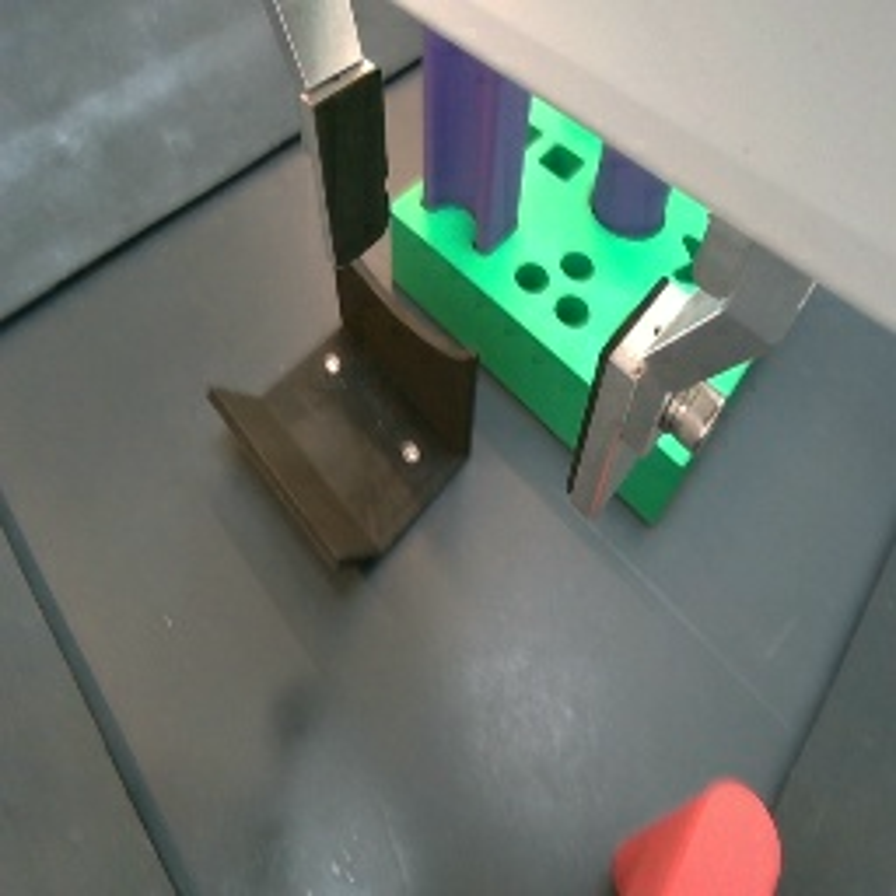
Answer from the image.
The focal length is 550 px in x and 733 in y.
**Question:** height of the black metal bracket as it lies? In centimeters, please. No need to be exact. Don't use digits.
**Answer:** Six centimetres

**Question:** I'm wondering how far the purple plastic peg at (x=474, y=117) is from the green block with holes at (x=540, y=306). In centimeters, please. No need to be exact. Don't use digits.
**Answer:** Ten centimetres

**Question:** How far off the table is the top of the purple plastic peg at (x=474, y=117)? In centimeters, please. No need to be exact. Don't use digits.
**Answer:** Thirteen centimetres

